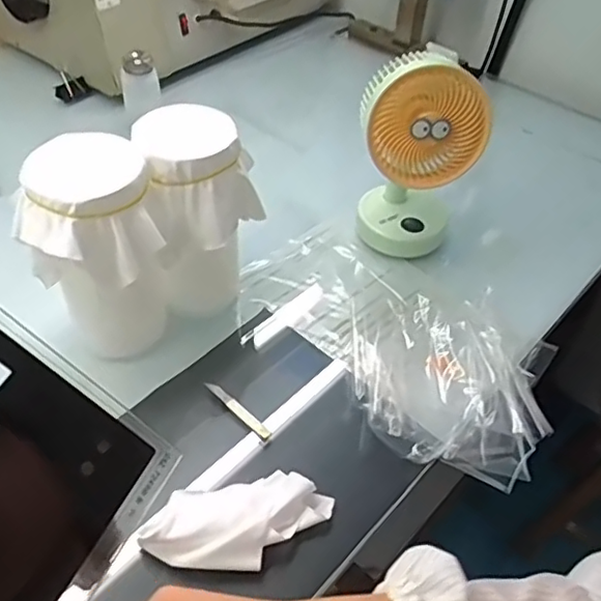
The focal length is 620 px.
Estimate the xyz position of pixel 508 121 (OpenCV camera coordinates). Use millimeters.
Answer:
(347, -299, 1034)

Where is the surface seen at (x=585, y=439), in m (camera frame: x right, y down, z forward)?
(0.591, 0.288, 1.280)

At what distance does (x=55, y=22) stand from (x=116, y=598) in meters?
0.832

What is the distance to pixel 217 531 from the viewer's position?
489 millimetres

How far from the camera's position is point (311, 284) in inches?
28.60

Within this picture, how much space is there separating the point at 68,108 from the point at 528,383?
79.7 centimetres

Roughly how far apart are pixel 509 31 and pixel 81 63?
0.692m

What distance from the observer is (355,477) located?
601mm

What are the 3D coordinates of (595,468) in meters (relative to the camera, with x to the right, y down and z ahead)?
(0.612, 0.350, 1.284)

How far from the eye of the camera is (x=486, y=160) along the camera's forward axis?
1145 mm

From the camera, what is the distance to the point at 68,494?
0.242 metres

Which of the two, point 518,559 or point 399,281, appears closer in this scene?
point 399,281

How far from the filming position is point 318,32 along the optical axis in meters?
1.149

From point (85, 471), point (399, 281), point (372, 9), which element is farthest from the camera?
point (372, 9)

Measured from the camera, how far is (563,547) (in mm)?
1172

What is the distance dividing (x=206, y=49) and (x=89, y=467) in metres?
0.921

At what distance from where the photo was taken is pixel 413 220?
752 mm

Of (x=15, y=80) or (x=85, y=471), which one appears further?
(x=15, y=80)

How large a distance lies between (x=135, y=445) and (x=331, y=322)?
44.2cm

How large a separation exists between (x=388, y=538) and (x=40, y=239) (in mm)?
868

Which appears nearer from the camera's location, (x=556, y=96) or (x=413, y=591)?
(x=413, y=591)

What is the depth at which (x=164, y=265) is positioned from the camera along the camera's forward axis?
0.588 m

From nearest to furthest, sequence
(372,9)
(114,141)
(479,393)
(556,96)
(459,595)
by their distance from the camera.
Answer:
(459,595) < (114,141) < (479,393) < (556,96) < (372,9)
